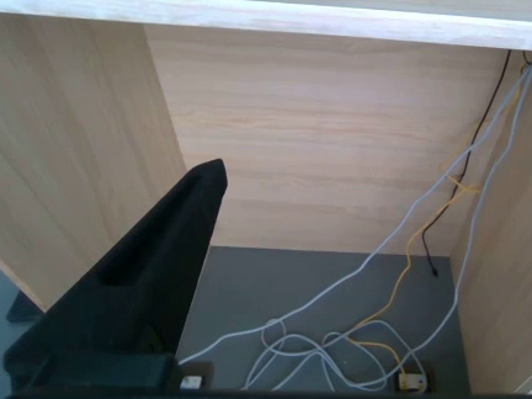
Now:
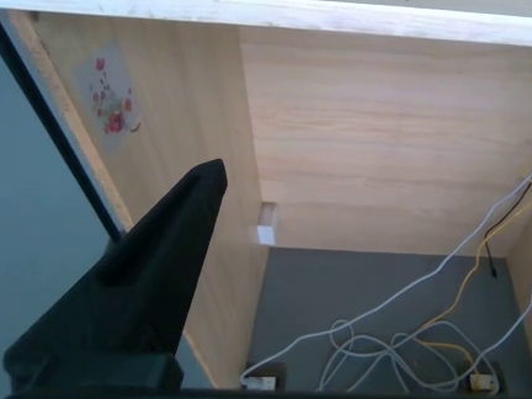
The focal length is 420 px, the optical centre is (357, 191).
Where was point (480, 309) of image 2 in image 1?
[417, 309]
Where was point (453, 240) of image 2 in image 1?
[393, 239]
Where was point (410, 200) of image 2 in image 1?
[343, 198]
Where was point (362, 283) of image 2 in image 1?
[299, 282]
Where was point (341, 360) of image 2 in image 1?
[270, 359]
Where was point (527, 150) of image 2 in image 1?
[450, 147]
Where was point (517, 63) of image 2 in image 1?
[426, 59]
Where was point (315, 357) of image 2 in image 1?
[244, 355]
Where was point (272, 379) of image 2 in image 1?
[198, 378]
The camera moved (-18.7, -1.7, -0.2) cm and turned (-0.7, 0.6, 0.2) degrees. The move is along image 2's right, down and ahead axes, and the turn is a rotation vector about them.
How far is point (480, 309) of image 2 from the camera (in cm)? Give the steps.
Match in image 1: (417, 309)
Lens distortion: small
Corrected for the turn = (417, 309) rotated by (0.7, -0.6, -0.2) degrees = (413, 303)
Shift in x = 413 - 480 = -67 px
Pixels from centre = 413 - 357 = 56 px
Depth = (focal length * move right - pixels from centre * move ahead) / shift = (420 * (-18.7) - 56 * (-0.2)) / (-67) = (-7854 - (-11.2)) / (-67) = -7842.8 / (-67) = 117.1 cm
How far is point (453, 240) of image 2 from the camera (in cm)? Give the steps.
Match in image 1: (393, 239)
Lens distortion: small
Corrected for the turn = (393, 239) rotated by (0.7, -0.6, -0.2) degrees = (389, 234)
Shift in x = 389 - 453 = -64 px
Pixels from centre = 389 - 357 = 32 px
Depth = (focal length * move right - pixels from centre * move ahead) / shift = (420 * (-18.7) - 32 * (-0.2)) / (-64) = (-7854 - (-6.4)) / (-64) = -7847.6 / (-64) = 122.6 cm
